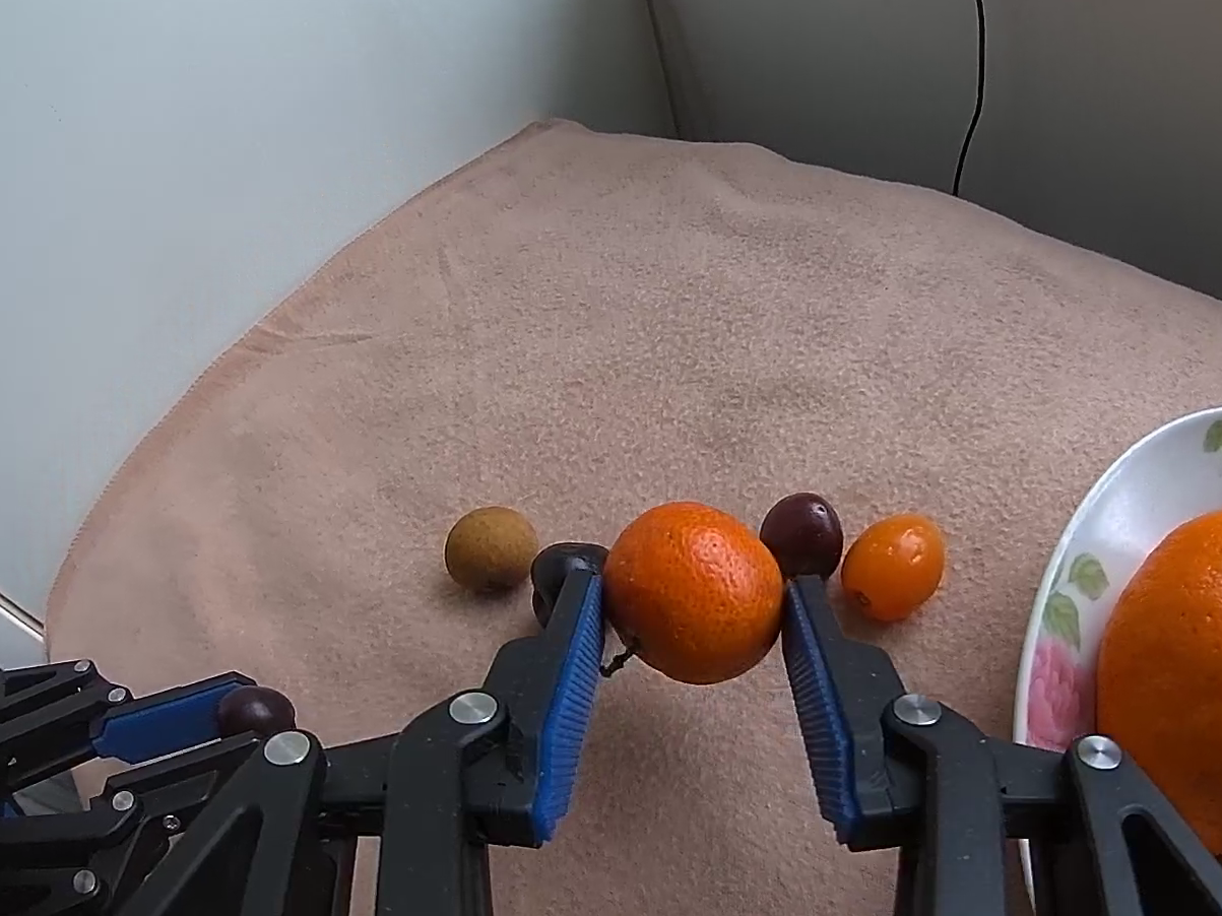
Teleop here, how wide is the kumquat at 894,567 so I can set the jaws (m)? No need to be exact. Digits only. 0.03
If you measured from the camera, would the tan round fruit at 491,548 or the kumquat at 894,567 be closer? kumquat
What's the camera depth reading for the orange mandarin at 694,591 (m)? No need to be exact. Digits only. 0.11
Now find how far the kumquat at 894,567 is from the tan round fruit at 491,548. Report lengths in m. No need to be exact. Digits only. 0.11
